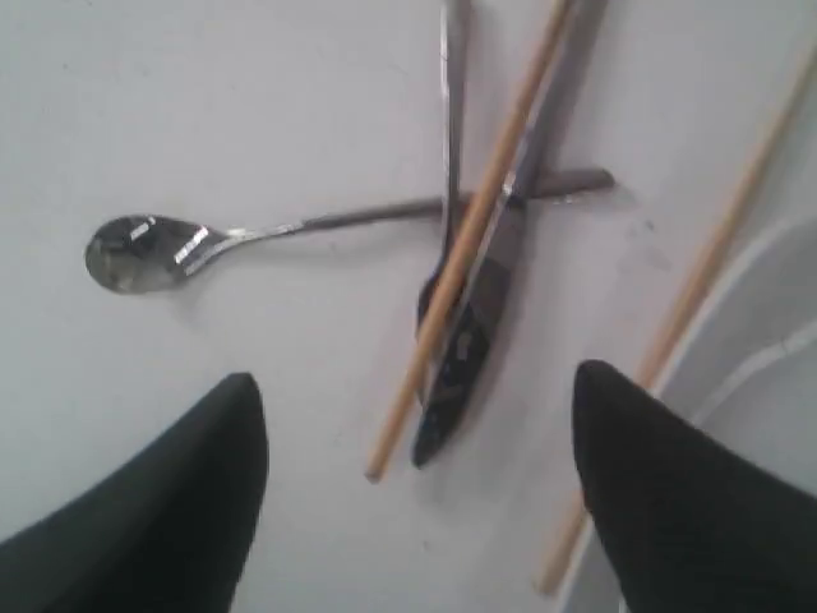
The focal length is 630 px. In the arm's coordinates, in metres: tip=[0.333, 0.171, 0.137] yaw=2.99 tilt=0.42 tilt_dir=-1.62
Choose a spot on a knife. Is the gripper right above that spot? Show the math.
Knife: pixel (462, 349)
Where the gripper would land: (413, 381)
Error right in the picture ≈ 0.019 m
Error up in the picture ≈ 0.013 m
Picture right, in the arm's axes = (cos(yaw), sin(yaw)) = (cos(2.99), sin(2.99)) = (-0.989, 0.151)
Picture up, in the arm's axes = (-sin(yaw), cos(yaw)) = (-0.151, -0.989)
Move = error right · picture right + error up · picture up = 0.019 · (-0.989, 0.151) + 0.013 · (-0.151, -0.989) = (-0.021, -0.010) m
Target = tip + move = (0.333, 0.171) + (-0.021, -0.010) = (0.312, 0.161) m
Length of the move = √((-0.021)² + (-0.010)²) = 0.023 m
Lined up (within 0.02 m)? 0.023 ≥ 0.02, so no
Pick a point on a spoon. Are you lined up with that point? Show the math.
Spoon: pixel (147, 249)
Where the gripper would land: (413, 381)
Error right in the picture ≈ -0.111 m
Error up in the picture ≈ 0.052 m
Picture right, in the arm's axes = (cos(yaw), sin(yaw)) = (cos(2.99), sin(2.99)) = (-0.989, 0.151)
Picture up, in the arm's axes = (-sin(yaw), cos(yaw)) = (-0.151, -0.989)
Move = error right · picture right + error up · picture up = -0.111 · (-0.989, 0.151) + 0.052 · (-0.151, -0.989) = (0.102, -0.068) m
Target = tip + move = (0.333, 0.171) + (0.102, -0.068) = (0.435, 0.103) m
Length of the move = √(0.102² + (-0.068)²) = 0.123 m
Lined up (within 0.02 m)? 0.123 ≥ 0.02, so no
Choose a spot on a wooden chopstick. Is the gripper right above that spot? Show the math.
Wooden chopstick: pixel (466, 244)
Where the gripper would land: (413, 381)
Error right in the picture ≈ 0.020 m
Error up in the picture ≈ 0.055 m
Picture right, in the arm's axes = (cos(yaw), sin(yaw)) = (cos(2.99), sin(2.99)) = (-0.989, 0.151)
Picture up, in the arm's axes = (-sin(yaw), cos(yaw)) = (-0.151, -0.989)
Move = error right · picture right + error up · picture up = 0.020 · (-0.989, 0.151) + 0.055 · (-0.151, -0.989) = (-0.028, -0.051) m
Target = tip + move = (0.333, 0.171) + (-0.028, -0.051) = (0.305, 0.120) m
Length of the move = √((-0.028)² + (-0.051)²) = 0.058 m
Lined up (within 0.02 m)? 0.058 ≥ 0.02, so no
